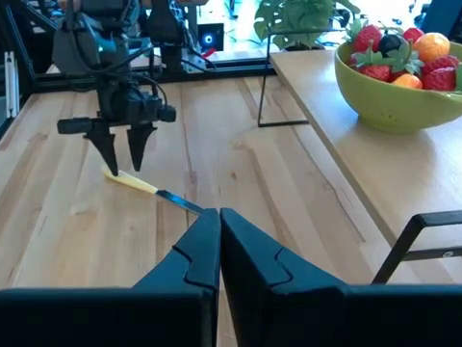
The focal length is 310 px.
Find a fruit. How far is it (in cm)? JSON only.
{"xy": [432, 46], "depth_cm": 29.0}
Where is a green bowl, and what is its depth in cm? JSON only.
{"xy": [396, 109], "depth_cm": 28.8}
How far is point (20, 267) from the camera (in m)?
0.400
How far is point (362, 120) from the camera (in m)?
0.362
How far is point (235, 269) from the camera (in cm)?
8.5
